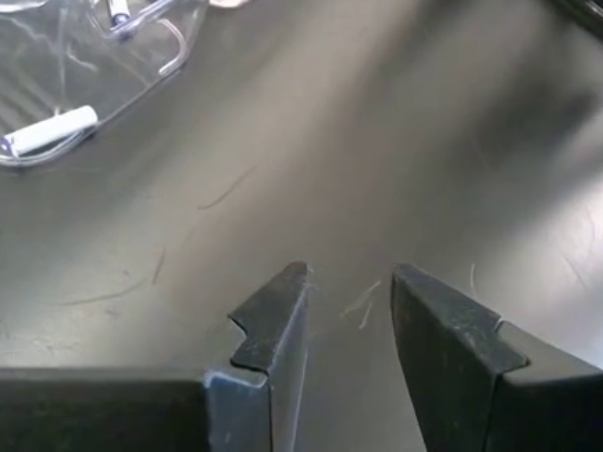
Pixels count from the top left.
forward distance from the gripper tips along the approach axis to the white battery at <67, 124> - 13.3 centimeters
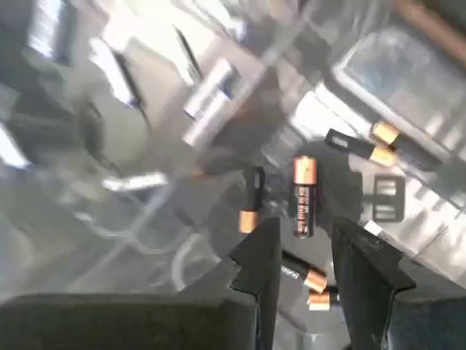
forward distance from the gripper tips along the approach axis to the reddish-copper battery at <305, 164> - 8.5 centimeters
